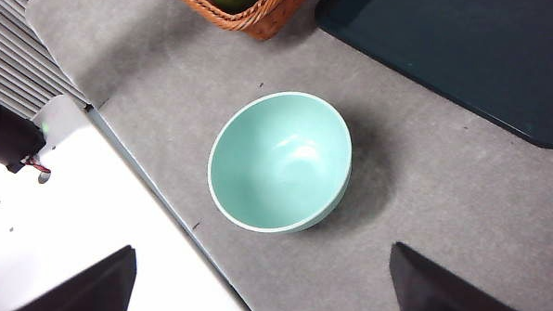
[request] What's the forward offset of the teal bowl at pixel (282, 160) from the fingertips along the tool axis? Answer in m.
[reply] 0.248
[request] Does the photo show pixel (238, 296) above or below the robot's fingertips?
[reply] below
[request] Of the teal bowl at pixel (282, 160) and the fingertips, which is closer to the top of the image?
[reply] the teal bowl at pixel (282, 160)
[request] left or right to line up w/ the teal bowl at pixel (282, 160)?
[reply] right
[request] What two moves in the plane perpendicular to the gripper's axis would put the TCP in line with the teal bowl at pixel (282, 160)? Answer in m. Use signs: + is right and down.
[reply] (0.017, 0.068)
